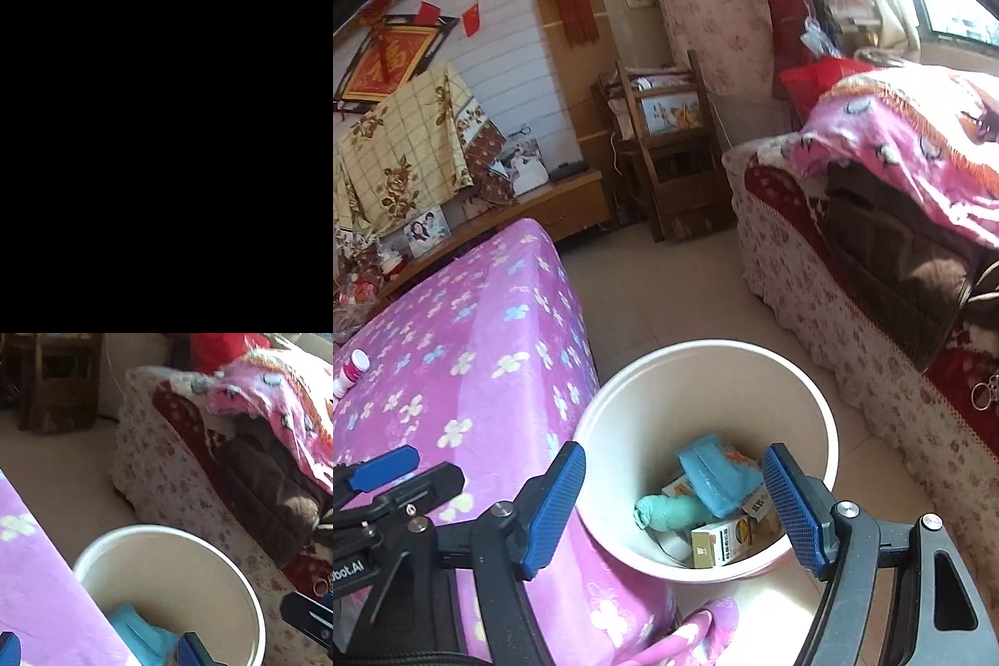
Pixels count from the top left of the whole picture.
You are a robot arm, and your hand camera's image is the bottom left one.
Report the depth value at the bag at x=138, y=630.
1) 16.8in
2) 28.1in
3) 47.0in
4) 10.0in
1
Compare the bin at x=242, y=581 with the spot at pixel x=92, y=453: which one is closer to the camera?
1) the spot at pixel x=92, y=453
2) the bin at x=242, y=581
2
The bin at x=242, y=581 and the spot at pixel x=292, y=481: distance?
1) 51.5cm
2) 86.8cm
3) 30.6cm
3
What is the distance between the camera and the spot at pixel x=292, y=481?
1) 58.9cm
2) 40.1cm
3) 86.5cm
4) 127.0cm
1
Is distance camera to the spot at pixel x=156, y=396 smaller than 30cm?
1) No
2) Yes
1
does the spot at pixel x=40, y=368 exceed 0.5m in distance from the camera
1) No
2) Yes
2
